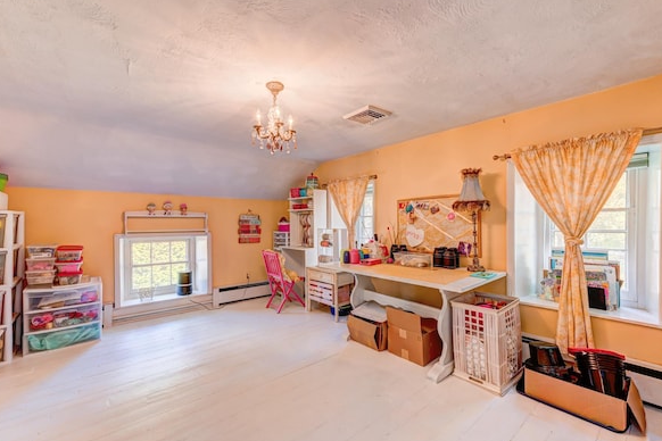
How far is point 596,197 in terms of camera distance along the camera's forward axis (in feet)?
7.15

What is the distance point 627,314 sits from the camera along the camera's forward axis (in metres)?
2.19

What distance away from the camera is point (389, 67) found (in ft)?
6.03

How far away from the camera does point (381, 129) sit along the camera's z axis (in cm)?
300

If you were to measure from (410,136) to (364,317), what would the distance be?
1996 millimetres

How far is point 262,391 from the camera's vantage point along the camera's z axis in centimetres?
209

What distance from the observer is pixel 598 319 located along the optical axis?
2221 mm

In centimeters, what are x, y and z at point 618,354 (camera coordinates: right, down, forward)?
(184, 86, 194)

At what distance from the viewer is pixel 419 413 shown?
6.19 ft

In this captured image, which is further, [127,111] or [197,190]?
[197,190]

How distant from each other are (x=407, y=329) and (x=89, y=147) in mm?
3541

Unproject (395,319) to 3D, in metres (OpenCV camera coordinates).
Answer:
(0.58, 0.92, 2.68)

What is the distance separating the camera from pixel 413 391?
6.95 ft

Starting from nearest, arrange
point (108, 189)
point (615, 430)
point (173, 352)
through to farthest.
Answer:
1. point (615, 430)
2. point (173, 352)
3. point (108, 189)

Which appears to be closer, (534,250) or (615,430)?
(615,430)

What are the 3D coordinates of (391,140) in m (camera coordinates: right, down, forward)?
(0.68, -0.91, 3.38)

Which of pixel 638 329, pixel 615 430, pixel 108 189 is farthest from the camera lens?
pixel 108 189

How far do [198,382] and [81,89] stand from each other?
2277 mm

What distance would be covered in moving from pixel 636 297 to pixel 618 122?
4.35ft

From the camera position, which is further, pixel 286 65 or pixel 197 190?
pixel 197 190

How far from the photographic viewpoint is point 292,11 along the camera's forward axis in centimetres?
133

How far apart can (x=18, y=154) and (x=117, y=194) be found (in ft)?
3.23

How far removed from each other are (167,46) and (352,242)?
301 centimetres
